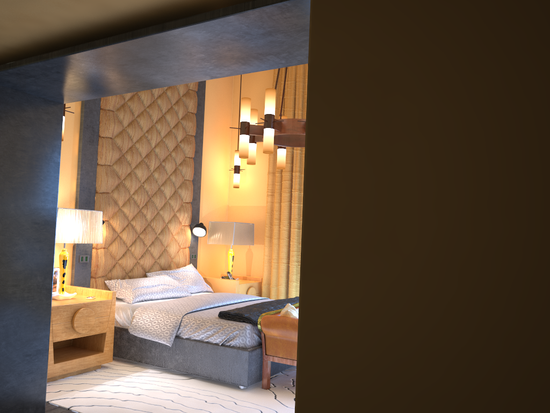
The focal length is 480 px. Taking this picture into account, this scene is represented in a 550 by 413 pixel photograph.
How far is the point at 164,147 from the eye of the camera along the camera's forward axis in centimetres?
574

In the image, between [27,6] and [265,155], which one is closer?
[27,6]

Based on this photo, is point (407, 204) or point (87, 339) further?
point (87, 339)

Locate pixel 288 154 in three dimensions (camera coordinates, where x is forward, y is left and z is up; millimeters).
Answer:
(6323, -182, 821)

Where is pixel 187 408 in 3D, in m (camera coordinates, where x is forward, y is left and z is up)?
(3.40, 0.63, -1.37)

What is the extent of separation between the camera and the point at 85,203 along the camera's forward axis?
4.83 metres

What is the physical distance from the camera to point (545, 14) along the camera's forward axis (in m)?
0.81

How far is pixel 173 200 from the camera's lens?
5.90 metres

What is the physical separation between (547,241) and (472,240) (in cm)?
12

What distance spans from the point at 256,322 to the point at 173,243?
7.55 feet

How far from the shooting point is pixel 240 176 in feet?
22.8

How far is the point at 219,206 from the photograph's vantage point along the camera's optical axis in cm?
687

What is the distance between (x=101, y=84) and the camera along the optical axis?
110 inches

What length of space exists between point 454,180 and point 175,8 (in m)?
1.58

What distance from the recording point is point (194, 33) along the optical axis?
6.66 feet

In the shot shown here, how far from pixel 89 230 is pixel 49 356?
1.10m

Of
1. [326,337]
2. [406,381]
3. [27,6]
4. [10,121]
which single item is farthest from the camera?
[10,121]

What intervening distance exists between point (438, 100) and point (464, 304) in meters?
0.38

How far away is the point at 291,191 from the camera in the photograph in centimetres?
635

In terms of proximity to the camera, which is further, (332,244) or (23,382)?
(23,382)

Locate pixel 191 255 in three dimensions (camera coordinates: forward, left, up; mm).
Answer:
(6255, 1097, -507)

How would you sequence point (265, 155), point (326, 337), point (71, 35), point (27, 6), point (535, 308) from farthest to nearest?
point (265, 155)
point (71, 35)
point (27, 6)
point (326, 337)
point (535, 308)

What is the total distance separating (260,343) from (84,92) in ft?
7.83
